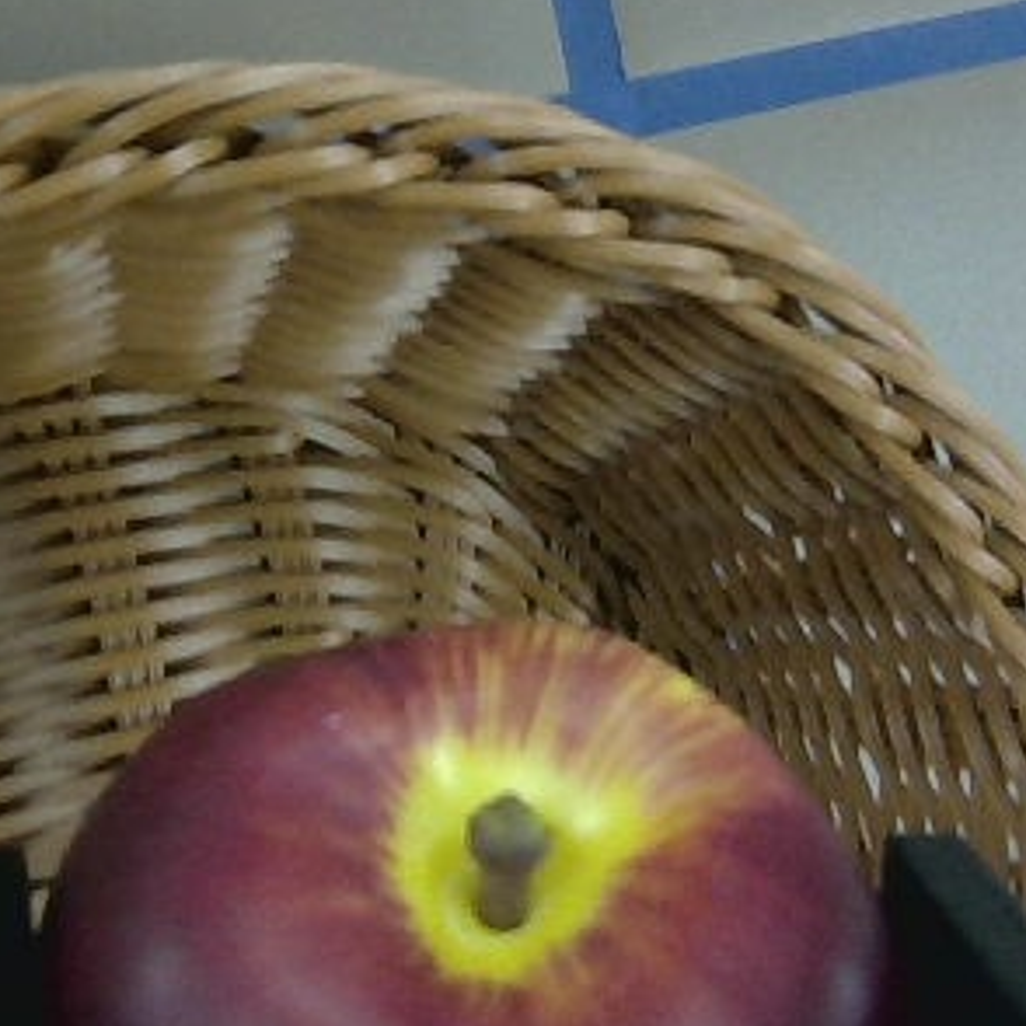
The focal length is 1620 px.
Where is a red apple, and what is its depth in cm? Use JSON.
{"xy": [455, 888], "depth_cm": 13.3}
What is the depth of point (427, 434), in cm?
25.8
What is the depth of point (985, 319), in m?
0.278
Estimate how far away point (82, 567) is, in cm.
24.7
